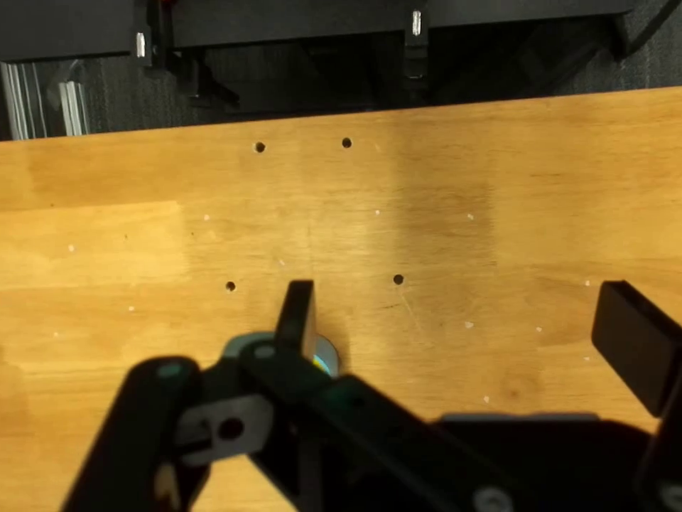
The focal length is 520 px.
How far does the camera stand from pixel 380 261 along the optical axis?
0.488 meters

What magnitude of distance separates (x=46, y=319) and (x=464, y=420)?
0.571 m

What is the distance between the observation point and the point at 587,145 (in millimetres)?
459

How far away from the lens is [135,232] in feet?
1.750

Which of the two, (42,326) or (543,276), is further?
(42,326)

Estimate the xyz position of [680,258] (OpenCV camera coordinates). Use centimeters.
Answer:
(29.8, 0.2, 44.4)

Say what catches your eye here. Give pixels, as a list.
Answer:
- yellow block (319,365)

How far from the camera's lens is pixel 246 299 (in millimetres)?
509

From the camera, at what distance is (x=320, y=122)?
19.66 inches

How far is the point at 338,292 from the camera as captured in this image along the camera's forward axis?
0.497 m

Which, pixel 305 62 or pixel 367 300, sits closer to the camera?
pixel 367 300

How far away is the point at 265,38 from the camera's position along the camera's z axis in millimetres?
500

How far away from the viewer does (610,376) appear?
46.0cm

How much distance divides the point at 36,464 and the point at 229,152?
1.304ft

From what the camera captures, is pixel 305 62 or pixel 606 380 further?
pixel 305 62

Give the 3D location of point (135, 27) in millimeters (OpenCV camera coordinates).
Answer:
(-185, -206, 481)

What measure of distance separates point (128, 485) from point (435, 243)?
42.5cm

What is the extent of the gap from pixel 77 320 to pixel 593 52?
111.0 centimetres
